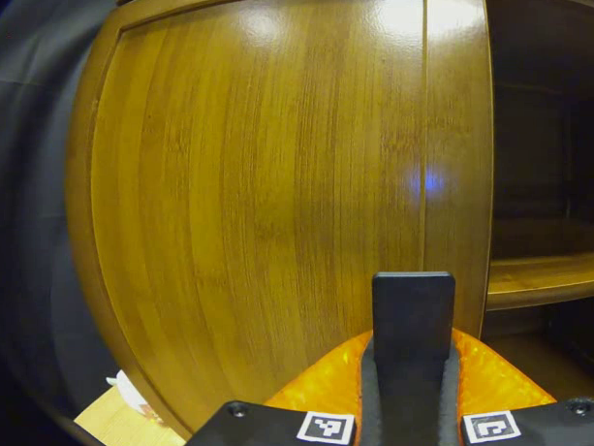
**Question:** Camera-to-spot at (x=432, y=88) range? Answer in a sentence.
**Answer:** The photo places the spot at (x=432, y=88) at a depth of 11.4 cm.

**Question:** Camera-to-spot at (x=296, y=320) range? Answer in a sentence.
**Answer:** In this image, the depth of the spot at (x=296, y=320) is roughly 15.1 cm.

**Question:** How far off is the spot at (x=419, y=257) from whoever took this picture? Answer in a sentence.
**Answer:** The range from the camera to the spot at (x=419, y=257) is 12.9 cm.

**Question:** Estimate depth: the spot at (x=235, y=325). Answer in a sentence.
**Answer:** The spot at (x=235, y=325) appears at a camera distance of 16.2 cm.

